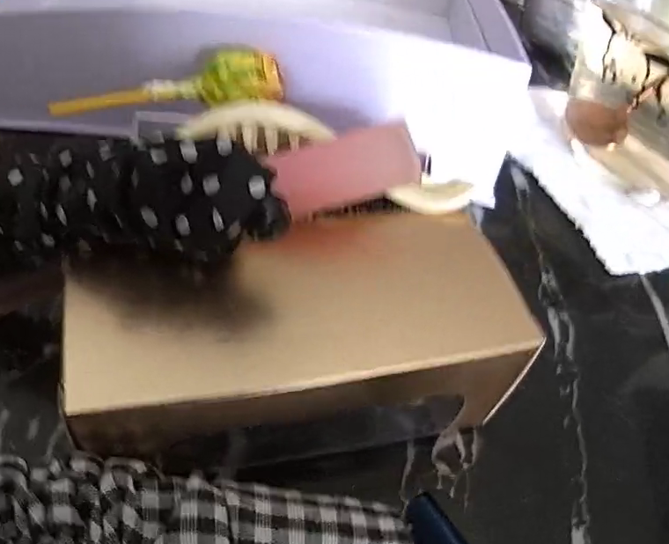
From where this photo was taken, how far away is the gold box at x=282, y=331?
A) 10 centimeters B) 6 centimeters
A)
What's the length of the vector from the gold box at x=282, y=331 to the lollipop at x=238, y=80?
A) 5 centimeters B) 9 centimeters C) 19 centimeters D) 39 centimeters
B)
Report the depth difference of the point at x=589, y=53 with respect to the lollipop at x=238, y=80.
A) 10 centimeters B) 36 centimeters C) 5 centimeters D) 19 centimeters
C)
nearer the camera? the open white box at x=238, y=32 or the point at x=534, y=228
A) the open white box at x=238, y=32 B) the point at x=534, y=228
A)
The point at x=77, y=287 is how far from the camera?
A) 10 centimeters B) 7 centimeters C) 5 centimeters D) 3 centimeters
A)
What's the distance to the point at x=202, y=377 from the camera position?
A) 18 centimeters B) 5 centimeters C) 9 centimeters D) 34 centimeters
C)
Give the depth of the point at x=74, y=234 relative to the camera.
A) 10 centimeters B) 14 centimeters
A)
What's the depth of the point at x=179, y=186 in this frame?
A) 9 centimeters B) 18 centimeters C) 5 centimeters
A)
